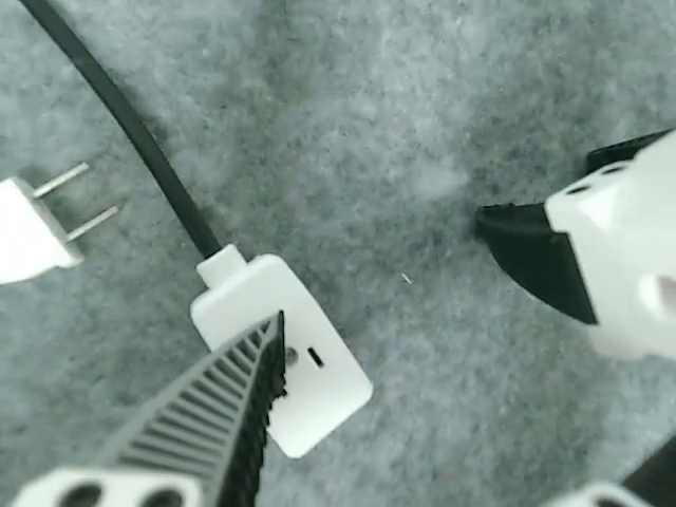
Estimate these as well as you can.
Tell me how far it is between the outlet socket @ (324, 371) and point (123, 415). Around 6 cm, point to point.
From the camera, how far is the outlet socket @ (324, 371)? I'd say 12 cm.
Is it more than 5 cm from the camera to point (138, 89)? yes
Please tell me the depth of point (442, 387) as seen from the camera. Point (442, 387) sits about 16 cm away.
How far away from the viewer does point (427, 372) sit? About 16 cm from the camera.
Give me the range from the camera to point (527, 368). The camera is 17 cm from point (527, 368).
